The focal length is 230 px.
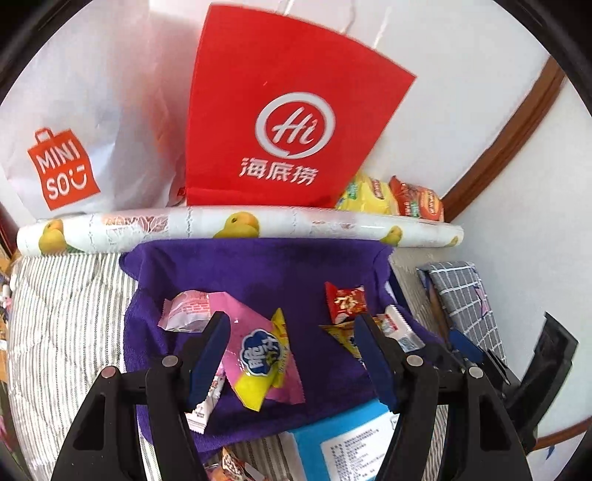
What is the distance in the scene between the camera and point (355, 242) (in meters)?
0.322

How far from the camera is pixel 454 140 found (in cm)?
38.2

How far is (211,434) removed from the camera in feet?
0.450

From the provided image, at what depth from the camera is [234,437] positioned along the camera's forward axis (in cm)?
14.1

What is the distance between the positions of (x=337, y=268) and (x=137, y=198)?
0.281 m

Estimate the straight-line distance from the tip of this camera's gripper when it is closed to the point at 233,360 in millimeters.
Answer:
72

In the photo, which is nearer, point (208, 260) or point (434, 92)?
point (208, 260)

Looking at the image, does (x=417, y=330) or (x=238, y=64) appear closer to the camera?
(x=238, y=64)

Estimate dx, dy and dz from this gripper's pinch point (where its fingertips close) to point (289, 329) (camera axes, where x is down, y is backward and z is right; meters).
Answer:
(0.048, -0.120, -0.002)

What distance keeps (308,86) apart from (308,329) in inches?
10.30

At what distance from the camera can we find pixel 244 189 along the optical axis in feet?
0.919

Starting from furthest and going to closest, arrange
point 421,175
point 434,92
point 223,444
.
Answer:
point 421,175 → point 434,92 → point 223,444

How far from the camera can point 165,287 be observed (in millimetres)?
216

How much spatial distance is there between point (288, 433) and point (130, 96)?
12.94 inches

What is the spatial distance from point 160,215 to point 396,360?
24.1 cm

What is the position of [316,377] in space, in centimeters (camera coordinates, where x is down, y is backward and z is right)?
(13.2, -22.4, 2.7)

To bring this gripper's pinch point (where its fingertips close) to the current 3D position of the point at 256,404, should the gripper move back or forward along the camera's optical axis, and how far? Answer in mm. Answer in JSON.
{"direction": "forward", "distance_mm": 29}

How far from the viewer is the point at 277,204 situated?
1.020 feet

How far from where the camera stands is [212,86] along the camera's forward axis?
0.153 m

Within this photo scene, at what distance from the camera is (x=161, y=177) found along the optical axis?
0.239m

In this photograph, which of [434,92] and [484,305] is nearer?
[434,92]

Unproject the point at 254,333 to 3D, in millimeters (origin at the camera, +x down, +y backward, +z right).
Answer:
(58, -165, -28)

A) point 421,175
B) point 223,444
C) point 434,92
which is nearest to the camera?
point 223,444

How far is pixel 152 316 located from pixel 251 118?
213 mm

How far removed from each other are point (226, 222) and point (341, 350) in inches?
7.78

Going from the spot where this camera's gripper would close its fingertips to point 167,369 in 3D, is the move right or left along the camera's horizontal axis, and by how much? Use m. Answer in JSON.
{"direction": "left", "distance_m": 0.044}

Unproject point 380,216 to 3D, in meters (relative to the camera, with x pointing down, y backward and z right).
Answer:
(-0.064, -0.336, 0.140)
